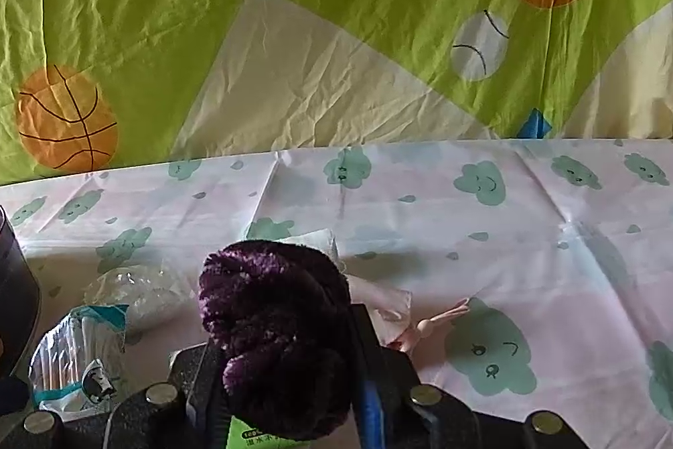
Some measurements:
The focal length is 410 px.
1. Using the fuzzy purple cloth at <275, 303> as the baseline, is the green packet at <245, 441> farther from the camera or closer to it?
farther
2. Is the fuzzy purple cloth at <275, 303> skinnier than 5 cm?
yes
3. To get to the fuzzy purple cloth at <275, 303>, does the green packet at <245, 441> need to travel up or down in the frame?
up
